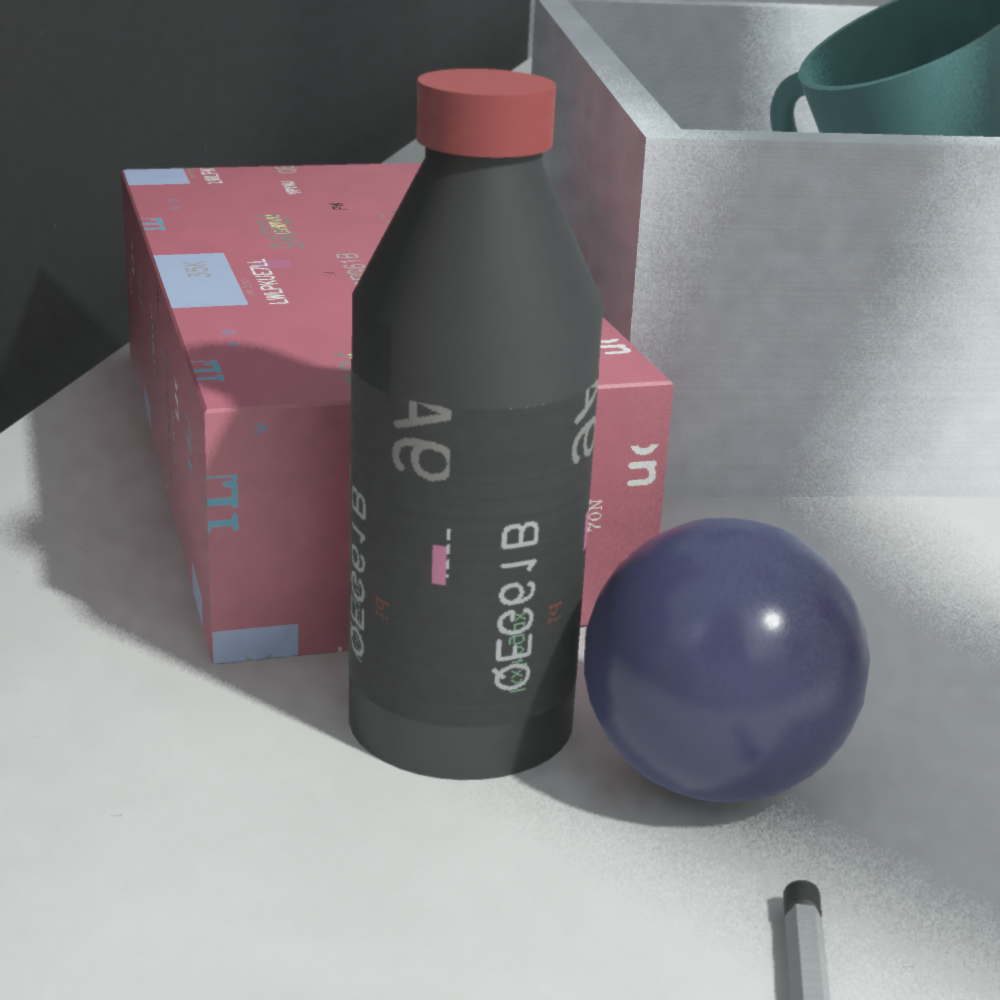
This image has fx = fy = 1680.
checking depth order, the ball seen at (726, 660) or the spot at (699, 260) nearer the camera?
ball seen at (726, 660)
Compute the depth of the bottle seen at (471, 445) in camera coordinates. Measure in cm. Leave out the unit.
36.8
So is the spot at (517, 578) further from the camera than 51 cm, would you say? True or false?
false
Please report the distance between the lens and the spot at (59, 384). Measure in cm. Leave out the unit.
73.3
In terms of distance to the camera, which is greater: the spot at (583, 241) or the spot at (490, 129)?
spot at (583, 241)
